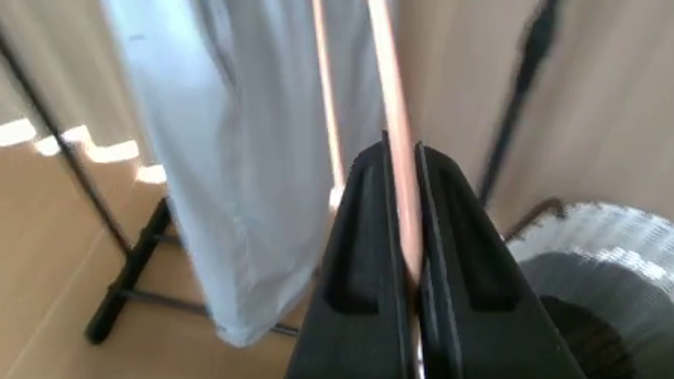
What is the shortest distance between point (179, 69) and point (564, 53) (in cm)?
66.8

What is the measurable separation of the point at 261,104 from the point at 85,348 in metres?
0.85

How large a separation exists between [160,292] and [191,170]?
73.4 cm

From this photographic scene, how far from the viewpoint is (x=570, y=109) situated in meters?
0.92

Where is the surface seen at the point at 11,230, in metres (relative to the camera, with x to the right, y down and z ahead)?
(-0.807, 0.102, 1.254)

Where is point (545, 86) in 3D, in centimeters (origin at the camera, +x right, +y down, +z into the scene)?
(38.8, -19.2, 88.2)

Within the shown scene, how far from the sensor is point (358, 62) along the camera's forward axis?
67.0 cm

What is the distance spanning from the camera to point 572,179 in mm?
1080

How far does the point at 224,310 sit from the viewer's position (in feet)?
2.54

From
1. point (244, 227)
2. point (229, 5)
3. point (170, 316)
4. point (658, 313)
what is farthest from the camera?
point (170, 316)

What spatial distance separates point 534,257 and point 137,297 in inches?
34.59

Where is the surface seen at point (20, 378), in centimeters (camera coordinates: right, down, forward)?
(-66.6, 39.8, 106.8)

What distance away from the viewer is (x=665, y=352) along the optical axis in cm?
84.0

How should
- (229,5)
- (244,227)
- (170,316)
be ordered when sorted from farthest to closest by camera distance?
1. (170,316)
2. (244,227)
3. (229,5)

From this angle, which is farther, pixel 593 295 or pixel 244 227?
pixel 593 295

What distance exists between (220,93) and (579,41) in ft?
2.08

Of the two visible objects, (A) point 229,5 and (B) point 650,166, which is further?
(B) point 650,166

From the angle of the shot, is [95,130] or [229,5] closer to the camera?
[229,5]

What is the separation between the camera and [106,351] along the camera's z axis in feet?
3.59

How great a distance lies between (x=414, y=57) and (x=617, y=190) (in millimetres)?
592

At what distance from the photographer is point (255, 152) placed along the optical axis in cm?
57.4

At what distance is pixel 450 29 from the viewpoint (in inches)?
31.91

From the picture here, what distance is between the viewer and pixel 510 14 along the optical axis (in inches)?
30.40
